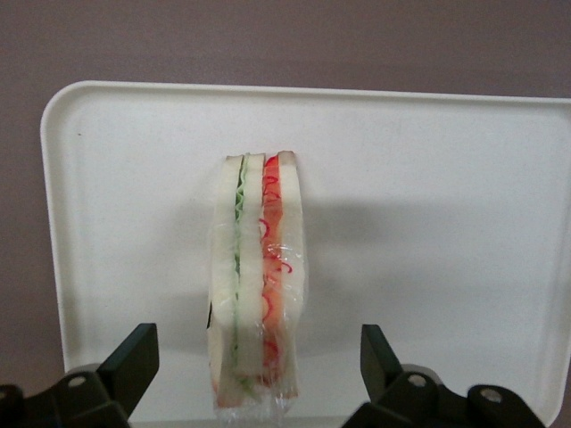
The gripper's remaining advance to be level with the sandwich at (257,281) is 1.0 cm.
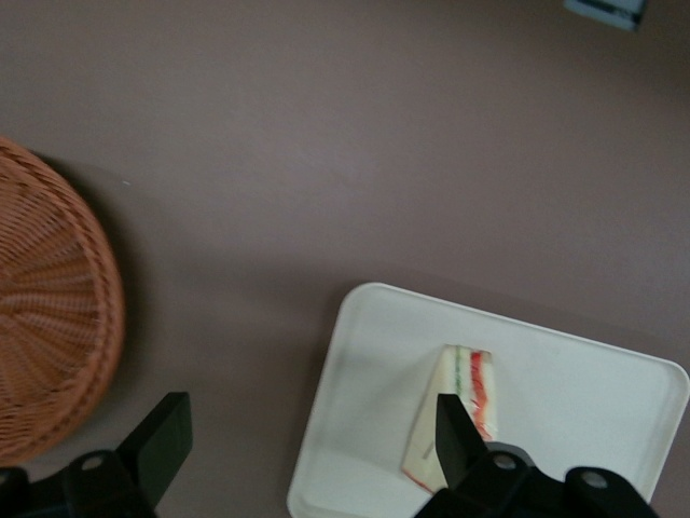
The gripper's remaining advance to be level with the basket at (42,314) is 21.3 cm.
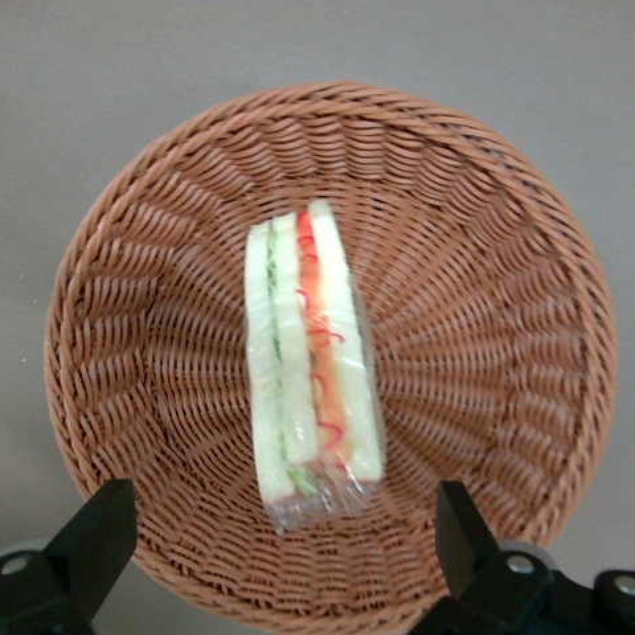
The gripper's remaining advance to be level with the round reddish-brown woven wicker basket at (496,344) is 13.9 cm.
